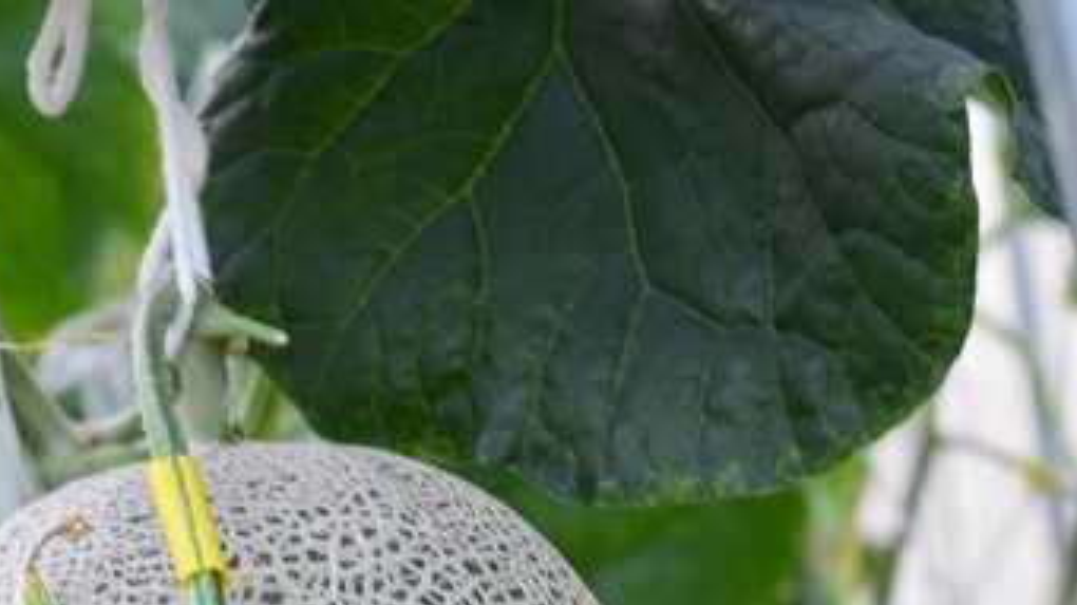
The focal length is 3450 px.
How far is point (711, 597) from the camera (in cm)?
109.7
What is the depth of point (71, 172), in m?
1.097
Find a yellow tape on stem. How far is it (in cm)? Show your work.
Position in the image: (185, 521)
Edge pixels: (166, 460), (223, 584)
Apparent size = √((223 - 166)² + (584 - 460)²) = 136 px
Physical size ≈ 2.2 cm
Distance = focal length × physical size / apparent size = 3450 × 2.2 / 136 = 55.8 cm
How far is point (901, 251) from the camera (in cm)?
63.4
